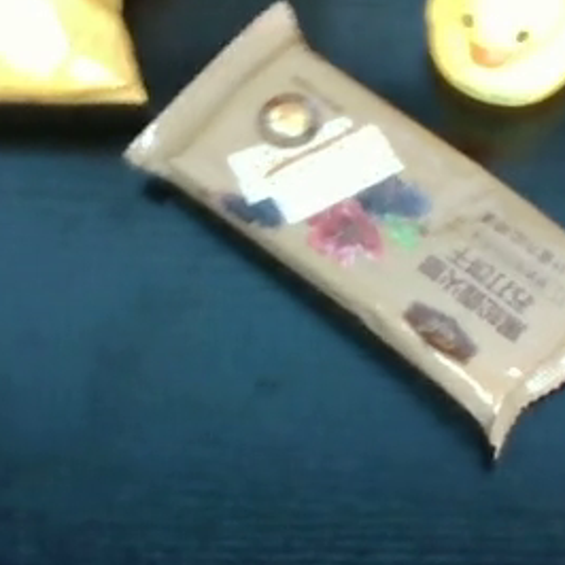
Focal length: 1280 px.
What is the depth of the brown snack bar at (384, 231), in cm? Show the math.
Real span ≈ 5.5 cm
Endpoints: (333, 296), (452, 146)
Span in pixels = √((452 - 333)² + (296 - 146)²) = 191 px
Depth = focal length · real span / span in pixels = 1280 · 5.5 / 191 = 36.9 cm
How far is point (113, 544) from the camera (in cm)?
34.3
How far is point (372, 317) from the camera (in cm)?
34.3
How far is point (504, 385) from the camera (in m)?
0.330
